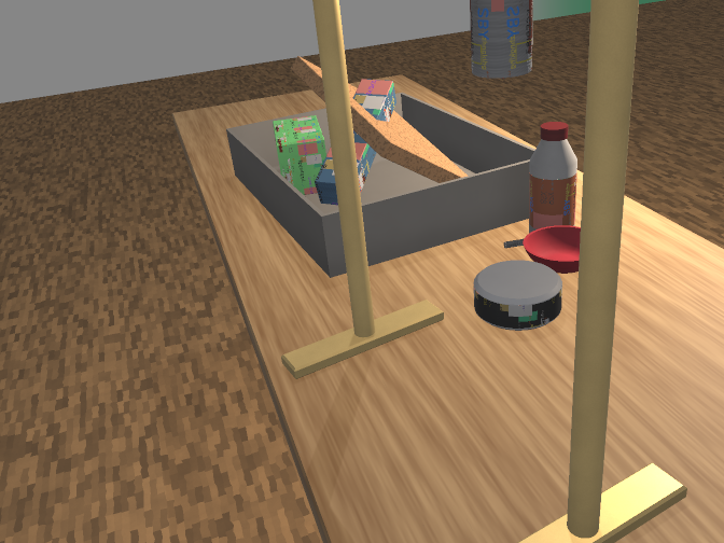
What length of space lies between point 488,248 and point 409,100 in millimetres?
424

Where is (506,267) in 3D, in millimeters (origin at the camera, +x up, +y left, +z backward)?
(4, -145, -716)

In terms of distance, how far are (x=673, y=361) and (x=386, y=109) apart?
0.491 meters

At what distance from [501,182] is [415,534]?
1.597 feet

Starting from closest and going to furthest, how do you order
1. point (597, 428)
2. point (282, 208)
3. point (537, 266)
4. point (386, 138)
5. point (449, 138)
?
point (597, 428) < point (537, 266) < point (386, 138) < point (282, 208) < point (449, 138)

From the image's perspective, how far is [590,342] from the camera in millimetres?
379

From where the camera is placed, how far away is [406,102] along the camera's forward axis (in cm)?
118.2

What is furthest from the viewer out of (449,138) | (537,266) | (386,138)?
(449,138)

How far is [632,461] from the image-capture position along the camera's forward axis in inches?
20.28

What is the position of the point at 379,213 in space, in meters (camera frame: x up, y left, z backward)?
(0.064, -0.020, -0.802)

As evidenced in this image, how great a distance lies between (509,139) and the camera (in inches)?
36.90

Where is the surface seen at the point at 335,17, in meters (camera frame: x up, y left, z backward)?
(0.190, 0.020, -0.542)

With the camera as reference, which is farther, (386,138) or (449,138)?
(449,138)

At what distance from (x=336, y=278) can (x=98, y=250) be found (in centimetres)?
198.4

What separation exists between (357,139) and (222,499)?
878mm

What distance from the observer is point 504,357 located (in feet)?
2.111

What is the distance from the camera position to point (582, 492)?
0.430 metres

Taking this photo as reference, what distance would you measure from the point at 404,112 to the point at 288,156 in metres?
0.284

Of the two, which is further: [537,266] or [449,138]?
[449,138]

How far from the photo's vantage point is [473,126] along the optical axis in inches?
39.68

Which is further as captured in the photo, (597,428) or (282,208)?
(282,208)

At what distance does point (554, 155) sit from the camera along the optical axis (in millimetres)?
786

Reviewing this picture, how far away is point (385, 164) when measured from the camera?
111.0 cm
